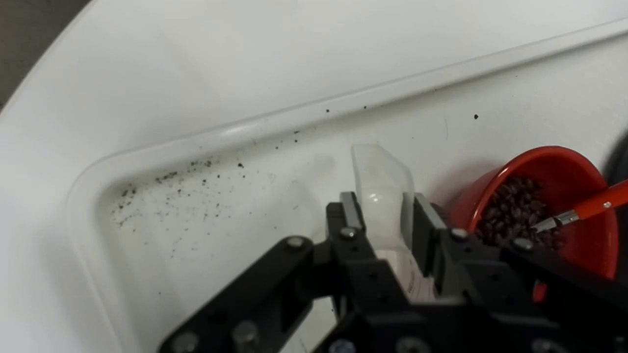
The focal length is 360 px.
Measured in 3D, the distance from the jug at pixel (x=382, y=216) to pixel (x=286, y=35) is 14 centimetres.
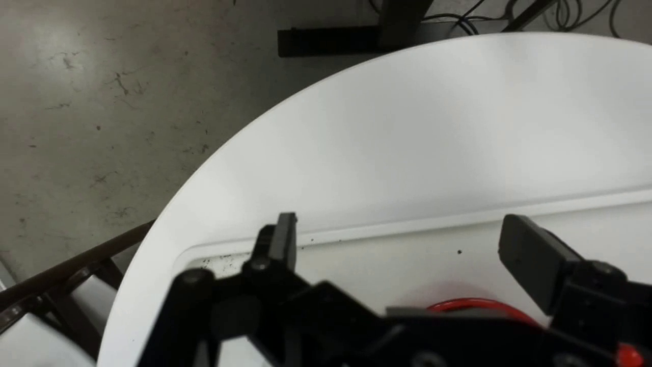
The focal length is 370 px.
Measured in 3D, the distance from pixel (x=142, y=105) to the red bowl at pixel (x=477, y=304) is 116 centimetres.
